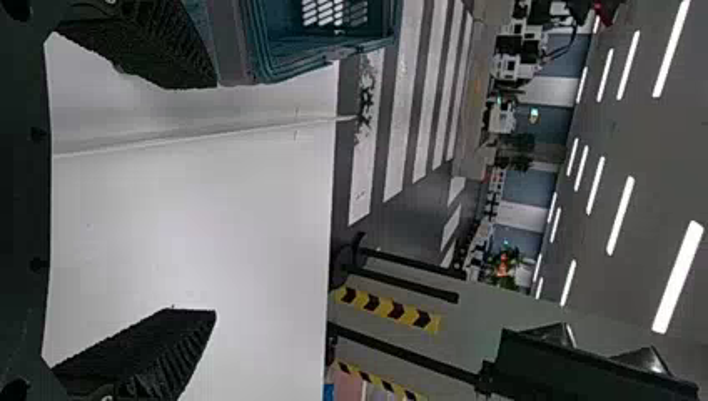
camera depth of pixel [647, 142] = 5.07 m
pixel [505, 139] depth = 13.67 m
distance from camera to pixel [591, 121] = 9.40 m
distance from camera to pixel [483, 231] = 12.35 m
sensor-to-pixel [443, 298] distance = 2.41 m
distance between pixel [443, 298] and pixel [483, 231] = 10.66 m
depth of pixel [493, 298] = 2.86 m
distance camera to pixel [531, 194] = 13.87 m
